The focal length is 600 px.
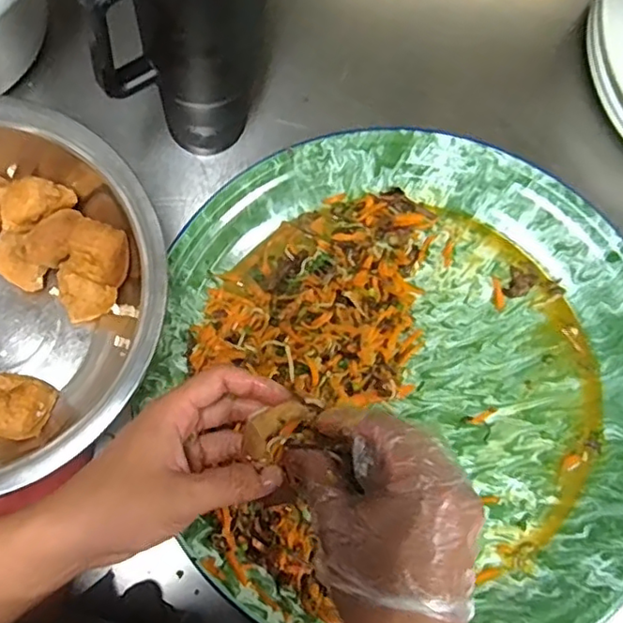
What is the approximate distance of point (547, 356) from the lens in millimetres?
565

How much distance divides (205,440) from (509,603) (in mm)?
287

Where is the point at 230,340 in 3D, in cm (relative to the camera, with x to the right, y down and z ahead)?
(-7.1, 2.5, 50.7)

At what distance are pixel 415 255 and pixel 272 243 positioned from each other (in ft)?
0.426

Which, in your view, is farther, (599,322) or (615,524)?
(599,322)

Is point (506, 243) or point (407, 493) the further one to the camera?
point (506, 243)

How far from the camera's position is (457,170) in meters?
0.583

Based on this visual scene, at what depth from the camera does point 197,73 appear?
1.635 feet

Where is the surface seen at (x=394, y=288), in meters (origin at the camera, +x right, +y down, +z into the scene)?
(0.069, -0.019, 0.540)

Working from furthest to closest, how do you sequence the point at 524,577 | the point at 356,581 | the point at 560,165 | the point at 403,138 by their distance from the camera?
the point at 560,165 > the point at 403,138 > the point at 524,577 > the point at 356,581

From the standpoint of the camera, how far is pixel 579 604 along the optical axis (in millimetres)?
475

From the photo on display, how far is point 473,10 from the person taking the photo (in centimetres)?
67.5

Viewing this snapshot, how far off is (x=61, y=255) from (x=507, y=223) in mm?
403

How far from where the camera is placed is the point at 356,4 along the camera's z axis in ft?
2.146

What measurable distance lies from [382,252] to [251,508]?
251mm

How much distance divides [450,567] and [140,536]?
0.153m

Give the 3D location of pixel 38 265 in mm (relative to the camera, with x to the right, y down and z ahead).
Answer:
(-229, -38, 477)

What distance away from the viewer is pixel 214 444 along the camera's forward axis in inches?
14.59

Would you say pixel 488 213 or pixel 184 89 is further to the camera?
pixel 488 213

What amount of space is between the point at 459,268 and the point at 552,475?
194 mm

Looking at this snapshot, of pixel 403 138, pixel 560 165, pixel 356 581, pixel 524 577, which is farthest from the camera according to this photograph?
pixel 560 165

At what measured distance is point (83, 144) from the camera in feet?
1.425

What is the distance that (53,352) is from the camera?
480 mm
